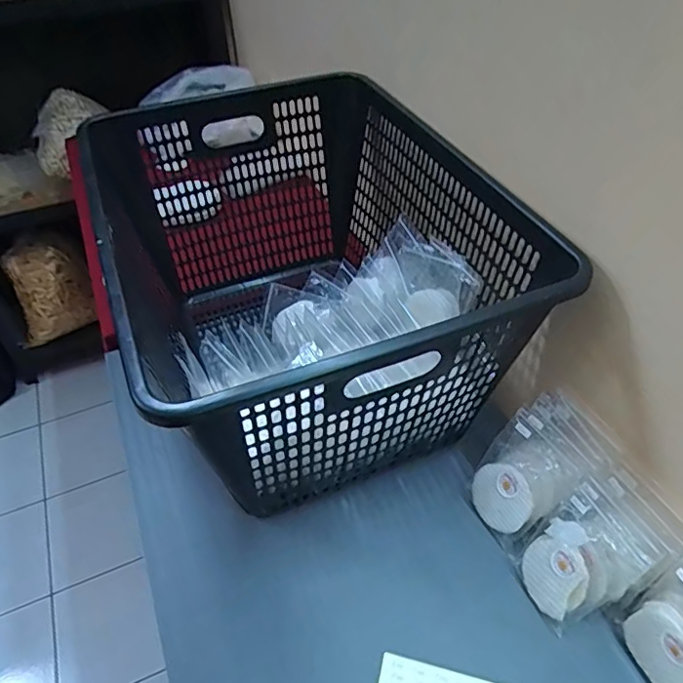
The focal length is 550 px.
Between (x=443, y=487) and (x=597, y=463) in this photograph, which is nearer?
(x=597, y=463)

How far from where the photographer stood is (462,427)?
0.696 metres

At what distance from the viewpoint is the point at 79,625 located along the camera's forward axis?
1570 mm

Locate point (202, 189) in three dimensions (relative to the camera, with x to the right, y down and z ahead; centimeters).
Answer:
(-22.2, -24.2, 87.3)

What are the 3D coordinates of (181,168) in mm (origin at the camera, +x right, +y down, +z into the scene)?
(-255, -277, 875)

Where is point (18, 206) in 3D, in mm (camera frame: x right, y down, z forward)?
(-988, -413, 1672)

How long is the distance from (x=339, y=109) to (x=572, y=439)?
22.85 inches

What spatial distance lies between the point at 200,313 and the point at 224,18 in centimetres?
98.9

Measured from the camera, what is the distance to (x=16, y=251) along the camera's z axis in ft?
6.305

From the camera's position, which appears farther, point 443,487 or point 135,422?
point 135,422

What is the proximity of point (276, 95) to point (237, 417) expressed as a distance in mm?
573

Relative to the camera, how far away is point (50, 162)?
165.9 centimetres

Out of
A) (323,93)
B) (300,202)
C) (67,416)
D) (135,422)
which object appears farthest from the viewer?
(67,416)

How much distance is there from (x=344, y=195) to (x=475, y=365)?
49.4 cm

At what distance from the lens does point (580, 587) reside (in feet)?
1.826

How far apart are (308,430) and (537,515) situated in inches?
11.43

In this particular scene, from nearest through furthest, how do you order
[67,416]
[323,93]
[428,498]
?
[428,498] → [323,93] → [67,416]

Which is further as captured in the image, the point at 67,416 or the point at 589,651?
the point at 67,416

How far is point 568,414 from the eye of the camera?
2.034 ft

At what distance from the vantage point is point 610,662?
0.550 metres

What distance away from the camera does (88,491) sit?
1.773 m

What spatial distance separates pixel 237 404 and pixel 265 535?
0.361m

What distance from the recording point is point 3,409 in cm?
200.9
